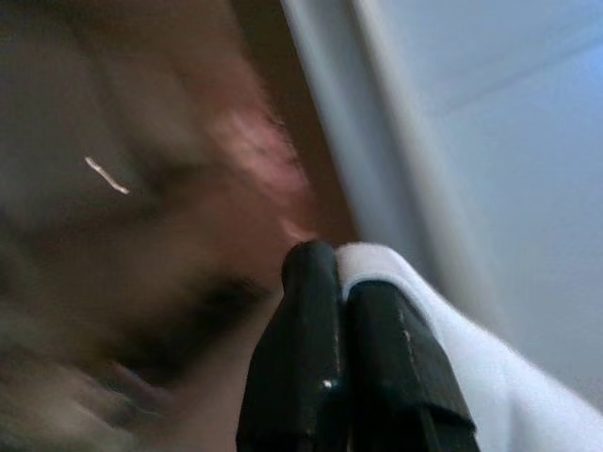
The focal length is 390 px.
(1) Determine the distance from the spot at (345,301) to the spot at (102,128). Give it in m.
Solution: Estimated: 0.924 meters.
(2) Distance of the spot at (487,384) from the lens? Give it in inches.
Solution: Depth: 3.2 inches.
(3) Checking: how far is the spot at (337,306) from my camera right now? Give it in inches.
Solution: Approximately 2.8 inches.
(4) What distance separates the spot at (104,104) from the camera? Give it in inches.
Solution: 32.8 inches, roughly.
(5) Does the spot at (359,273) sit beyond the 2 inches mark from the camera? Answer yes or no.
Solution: Yes
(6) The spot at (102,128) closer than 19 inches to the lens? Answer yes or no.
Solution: No
